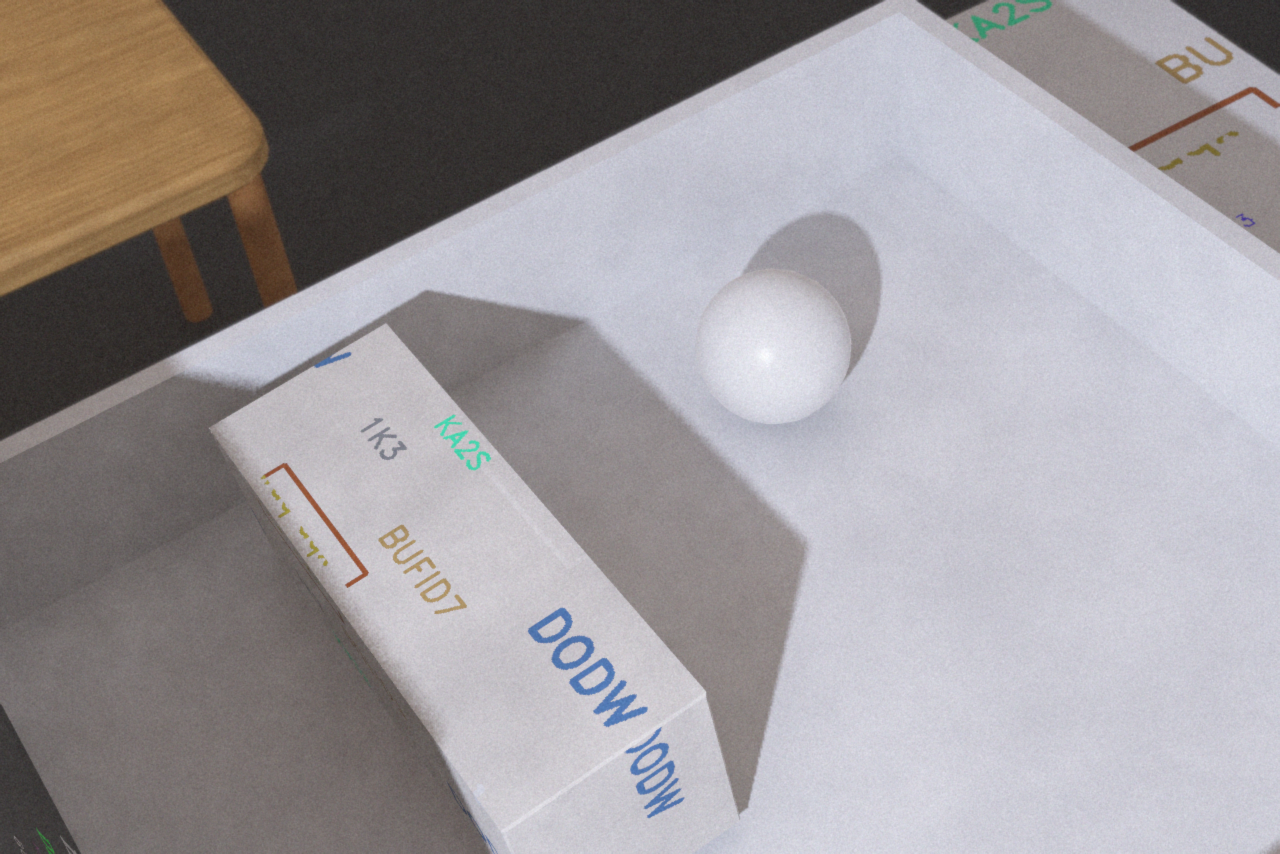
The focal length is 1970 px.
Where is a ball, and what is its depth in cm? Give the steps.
Position in the image: (773, 346)
Endpoints: (718, 291), (827, 400)
Apparent span = √((827 − 718)² + (400 − 291)²) = 154 px
Actual span ≈ 5.5 cm
Depth = focal length × actual span ÷ apparent span = 1970 × 5.5 ÷ 154 = 70.4 cm
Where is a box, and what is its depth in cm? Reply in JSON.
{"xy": [477, 615], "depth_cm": 58.9}
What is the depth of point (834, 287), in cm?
78.0
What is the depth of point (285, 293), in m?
1.517
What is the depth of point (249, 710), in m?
0.669
